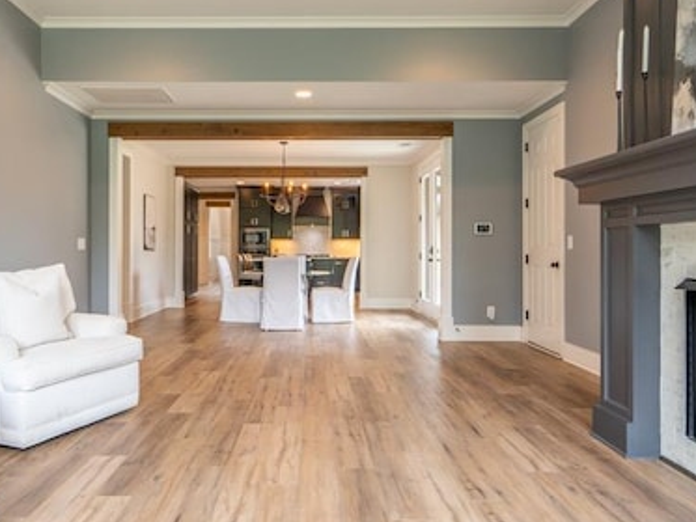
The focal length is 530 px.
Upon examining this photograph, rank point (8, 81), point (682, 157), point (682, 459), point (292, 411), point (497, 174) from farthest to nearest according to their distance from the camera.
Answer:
point (497, 174), point (8, 81), point (292, 411), point (682, 459), point (682, 157)

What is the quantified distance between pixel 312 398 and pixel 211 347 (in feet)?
7.20

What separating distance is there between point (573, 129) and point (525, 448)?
9.92ft

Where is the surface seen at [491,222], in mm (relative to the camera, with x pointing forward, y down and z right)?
(6177, -445, 1587)

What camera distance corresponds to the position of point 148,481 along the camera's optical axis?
91.2 inches

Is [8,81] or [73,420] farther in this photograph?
[8,81]

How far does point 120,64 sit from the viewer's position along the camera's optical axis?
4625 mm

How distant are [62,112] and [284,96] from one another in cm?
226

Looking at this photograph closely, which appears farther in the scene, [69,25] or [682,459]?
[69,25]

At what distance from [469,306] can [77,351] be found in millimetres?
4343

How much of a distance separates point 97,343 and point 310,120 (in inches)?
152

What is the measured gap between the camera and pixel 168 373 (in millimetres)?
4324

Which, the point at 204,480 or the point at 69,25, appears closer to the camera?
the point at 204,480

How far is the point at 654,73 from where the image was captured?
105 inches

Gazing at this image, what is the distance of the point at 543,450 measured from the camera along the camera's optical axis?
2.84m

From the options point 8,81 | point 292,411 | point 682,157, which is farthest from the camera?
point 8,81

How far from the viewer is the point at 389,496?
226 centimetres

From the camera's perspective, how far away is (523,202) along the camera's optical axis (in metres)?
6.10

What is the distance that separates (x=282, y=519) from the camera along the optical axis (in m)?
2.05

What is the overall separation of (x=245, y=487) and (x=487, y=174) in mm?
4779

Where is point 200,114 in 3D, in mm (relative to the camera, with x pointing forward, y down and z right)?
(5985, -1701, -1726)

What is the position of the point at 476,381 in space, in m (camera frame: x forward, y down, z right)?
(4.31, 0.93, 0.98)

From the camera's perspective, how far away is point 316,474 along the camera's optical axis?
2453mm
